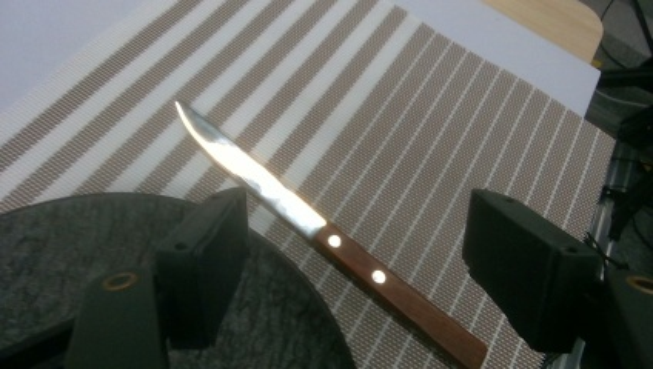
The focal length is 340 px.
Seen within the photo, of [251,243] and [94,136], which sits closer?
[251,243]

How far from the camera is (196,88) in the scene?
0.191 meters

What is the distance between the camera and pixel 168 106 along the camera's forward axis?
0.606ft

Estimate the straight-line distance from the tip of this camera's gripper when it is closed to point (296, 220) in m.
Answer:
0.062

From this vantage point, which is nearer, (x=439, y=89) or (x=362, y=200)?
(x=362, y=200)

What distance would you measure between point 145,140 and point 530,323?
18.3cm

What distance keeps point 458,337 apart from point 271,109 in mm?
151

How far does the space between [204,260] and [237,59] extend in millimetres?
164

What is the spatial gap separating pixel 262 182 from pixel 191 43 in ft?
0.330

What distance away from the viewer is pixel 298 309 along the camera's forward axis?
0.141m

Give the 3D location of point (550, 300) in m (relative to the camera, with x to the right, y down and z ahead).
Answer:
(0.046, 0.024, 0.068)

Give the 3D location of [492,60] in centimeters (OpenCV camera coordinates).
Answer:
(11.2, -8.4, 22.3)

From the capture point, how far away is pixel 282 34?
8.29 inches

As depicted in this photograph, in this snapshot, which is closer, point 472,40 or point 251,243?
point 251,243

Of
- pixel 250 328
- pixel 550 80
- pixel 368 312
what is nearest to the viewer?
pixel 250 328

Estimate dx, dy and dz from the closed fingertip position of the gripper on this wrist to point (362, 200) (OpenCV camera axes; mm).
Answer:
(11, 0, 67)

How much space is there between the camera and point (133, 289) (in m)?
0.062

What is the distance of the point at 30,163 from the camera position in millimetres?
165

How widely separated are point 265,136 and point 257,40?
0.219 feet

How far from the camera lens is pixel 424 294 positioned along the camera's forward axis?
0.554 feet

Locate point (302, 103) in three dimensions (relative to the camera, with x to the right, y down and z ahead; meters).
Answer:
(-0.013, -0.048, 0.195)

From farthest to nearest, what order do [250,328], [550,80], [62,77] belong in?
[550,80] → [62,77] → [250,328]

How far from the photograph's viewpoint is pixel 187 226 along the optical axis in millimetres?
75

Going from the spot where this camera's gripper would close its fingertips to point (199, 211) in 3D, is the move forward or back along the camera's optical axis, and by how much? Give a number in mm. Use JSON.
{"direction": "back", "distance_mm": 29}

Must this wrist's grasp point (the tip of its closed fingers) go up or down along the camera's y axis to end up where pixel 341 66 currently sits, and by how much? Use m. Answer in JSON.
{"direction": "up", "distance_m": 0.082}

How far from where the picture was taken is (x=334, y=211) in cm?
17.6

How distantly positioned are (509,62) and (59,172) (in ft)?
0.903
